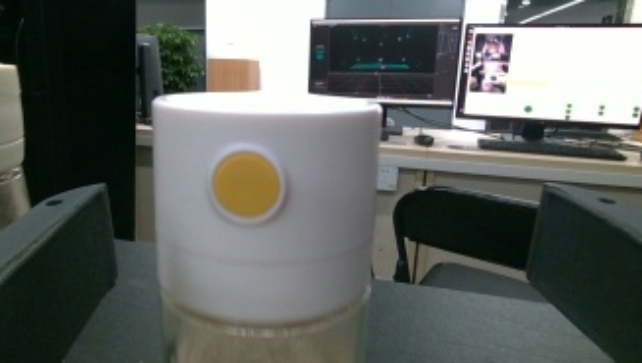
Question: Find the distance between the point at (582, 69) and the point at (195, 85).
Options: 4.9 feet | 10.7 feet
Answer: 10.7 feet

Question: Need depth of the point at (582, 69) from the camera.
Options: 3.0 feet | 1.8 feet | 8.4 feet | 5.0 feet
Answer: 5.0 feet

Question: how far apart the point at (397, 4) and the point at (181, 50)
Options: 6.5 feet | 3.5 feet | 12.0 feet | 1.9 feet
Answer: 6.5 feet

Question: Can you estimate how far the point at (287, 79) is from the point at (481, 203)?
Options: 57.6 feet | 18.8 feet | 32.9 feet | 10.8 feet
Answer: 10.8 feet

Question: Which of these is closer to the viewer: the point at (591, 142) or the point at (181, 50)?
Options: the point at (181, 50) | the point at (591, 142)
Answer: the point at (591, 142)

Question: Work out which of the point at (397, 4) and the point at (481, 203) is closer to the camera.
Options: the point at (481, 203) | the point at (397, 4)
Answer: the point at (481, 203)

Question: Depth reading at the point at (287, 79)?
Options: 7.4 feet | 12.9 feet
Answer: 12.9 feet

